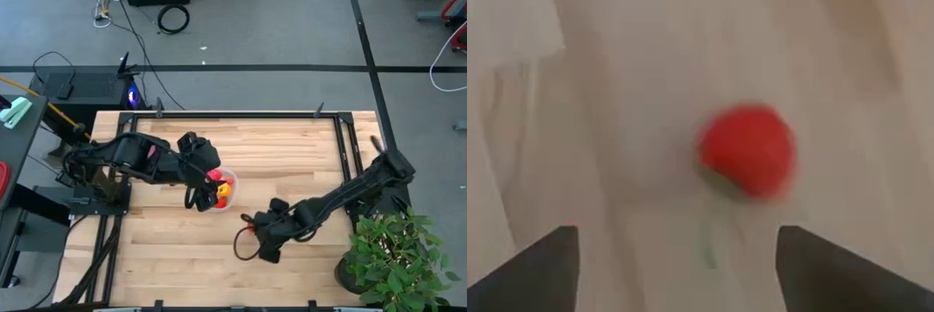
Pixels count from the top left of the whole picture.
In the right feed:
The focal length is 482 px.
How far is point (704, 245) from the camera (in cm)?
21.4
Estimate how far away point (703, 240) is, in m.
0.21
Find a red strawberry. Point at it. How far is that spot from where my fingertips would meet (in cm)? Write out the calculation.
Where the fingertips would meet: pixel (686, 241), depth ≈ 10.9 cm
Red strawberry: pixel (748, 151), depth ≈ 18.5 cm
Ahead = object depth - fingertip depth = 18.5 - 10.9 = 7.6 cm
Right of the fingertips ≈ 3.1 cm
Down from the fingertips ≈ -2.1 cm
Distance = sqrt(ahead^2 + right^2 + down^2) = sqrt(7.6^2 + 3.1^2 + (-2.1)^2) = 8.5 cm
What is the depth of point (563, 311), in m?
0.09
